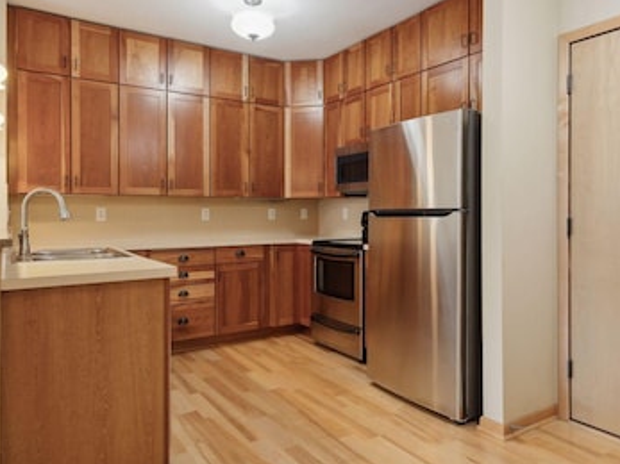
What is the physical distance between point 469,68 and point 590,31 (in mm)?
749

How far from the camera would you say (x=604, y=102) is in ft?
7.27

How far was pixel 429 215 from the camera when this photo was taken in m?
2.58

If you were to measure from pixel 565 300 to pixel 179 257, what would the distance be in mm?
2798

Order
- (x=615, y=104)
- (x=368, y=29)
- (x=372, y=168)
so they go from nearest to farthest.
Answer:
1. (x=615, y=104)
2. (x=372, y=168)
3. (x=368, y=29)

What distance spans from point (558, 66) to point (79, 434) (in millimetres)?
2852

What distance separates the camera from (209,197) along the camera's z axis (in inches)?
172

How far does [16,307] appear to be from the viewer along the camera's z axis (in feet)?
5.69

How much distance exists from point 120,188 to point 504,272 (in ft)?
9.82

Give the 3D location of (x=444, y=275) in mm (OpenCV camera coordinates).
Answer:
(744, 234, 2509)

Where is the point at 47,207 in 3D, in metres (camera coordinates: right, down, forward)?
(-2.10, -0.21, 3.85)

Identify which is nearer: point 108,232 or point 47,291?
point 47,291

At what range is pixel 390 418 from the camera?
8.56 ft

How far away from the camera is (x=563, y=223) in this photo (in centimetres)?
244

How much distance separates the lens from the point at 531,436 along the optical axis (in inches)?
92.1

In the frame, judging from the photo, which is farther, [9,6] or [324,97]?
[324,97]

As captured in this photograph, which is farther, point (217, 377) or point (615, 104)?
point (217, 377)

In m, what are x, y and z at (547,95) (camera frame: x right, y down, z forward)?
(1.30, -0.75, 2.40)

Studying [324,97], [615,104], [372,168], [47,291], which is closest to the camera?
[47,291]

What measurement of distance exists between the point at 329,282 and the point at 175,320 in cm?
127

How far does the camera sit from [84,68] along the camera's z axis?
3624 millimetres

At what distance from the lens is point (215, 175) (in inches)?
166

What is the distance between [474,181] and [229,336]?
2650mm
